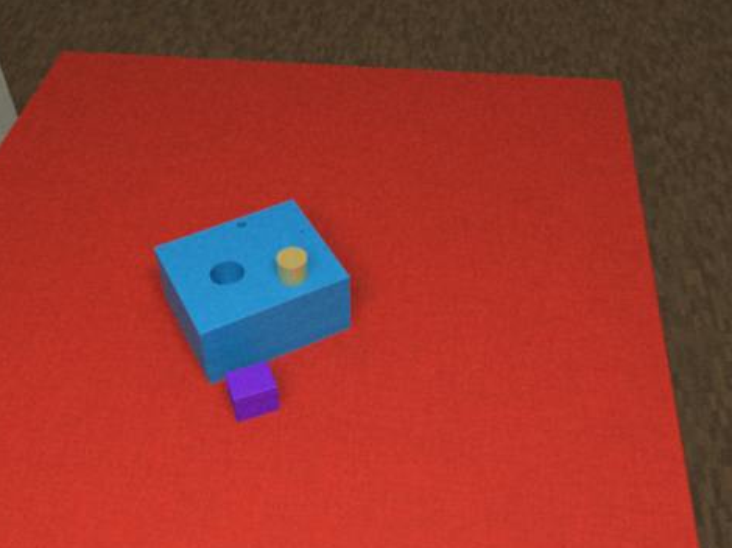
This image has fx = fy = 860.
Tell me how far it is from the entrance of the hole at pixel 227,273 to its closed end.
Around 3.1 cm

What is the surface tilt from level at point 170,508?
Around 0 deg

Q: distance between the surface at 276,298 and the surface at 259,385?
Around 8.5 cm

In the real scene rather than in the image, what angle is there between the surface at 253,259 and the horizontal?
Around 0 deg

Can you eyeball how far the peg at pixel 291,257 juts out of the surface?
Around 2.4 cm

